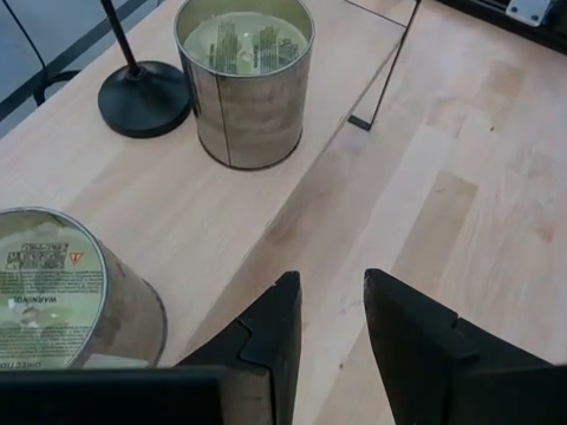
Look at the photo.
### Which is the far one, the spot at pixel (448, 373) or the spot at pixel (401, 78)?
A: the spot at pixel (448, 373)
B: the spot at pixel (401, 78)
B

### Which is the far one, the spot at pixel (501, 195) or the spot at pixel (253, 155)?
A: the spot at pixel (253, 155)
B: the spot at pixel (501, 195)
B

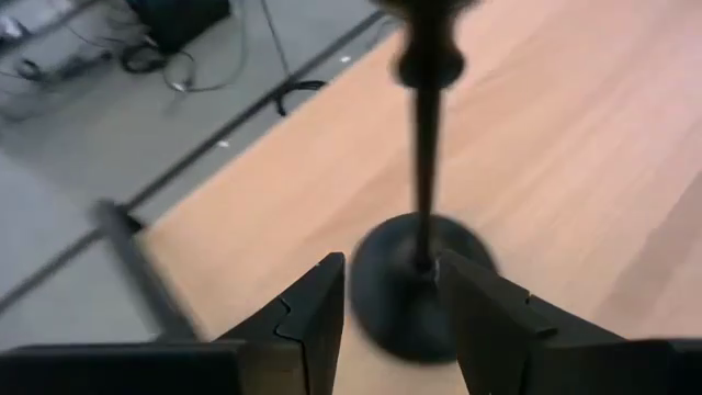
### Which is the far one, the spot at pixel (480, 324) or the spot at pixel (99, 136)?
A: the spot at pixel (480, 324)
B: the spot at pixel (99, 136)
B

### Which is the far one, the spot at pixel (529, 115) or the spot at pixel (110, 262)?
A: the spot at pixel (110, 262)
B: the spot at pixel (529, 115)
A

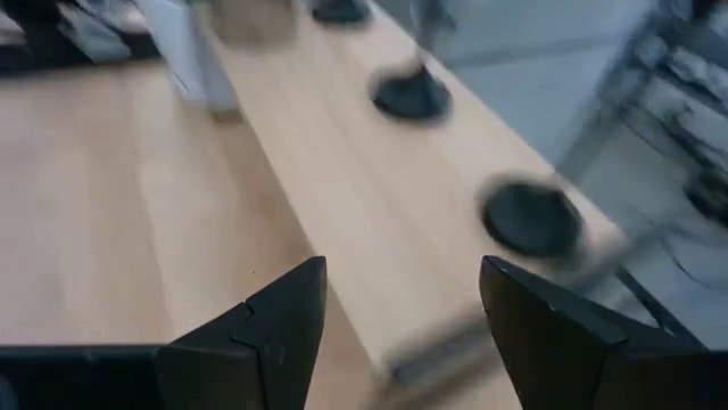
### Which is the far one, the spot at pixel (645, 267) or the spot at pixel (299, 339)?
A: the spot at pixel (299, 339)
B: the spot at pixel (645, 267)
B

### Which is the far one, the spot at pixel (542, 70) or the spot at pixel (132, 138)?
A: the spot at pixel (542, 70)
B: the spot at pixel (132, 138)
A

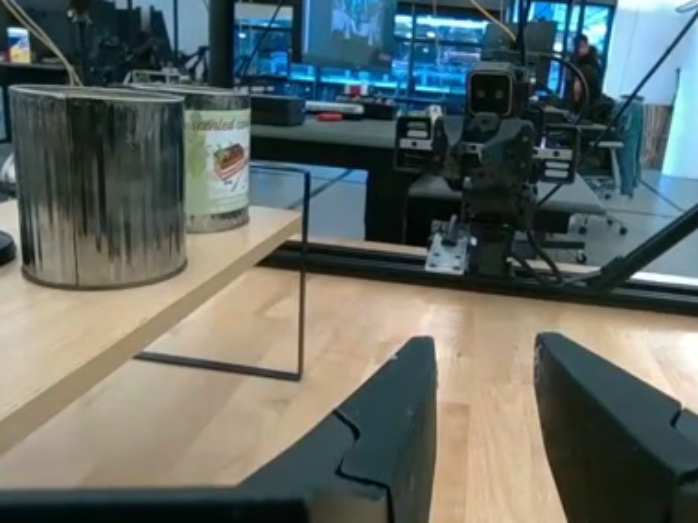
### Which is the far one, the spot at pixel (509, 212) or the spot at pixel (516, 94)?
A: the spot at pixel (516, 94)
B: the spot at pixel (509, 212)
B

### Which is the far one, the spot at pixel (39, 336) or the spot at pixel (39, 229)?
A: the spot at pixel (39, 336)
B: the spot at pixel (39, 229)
B

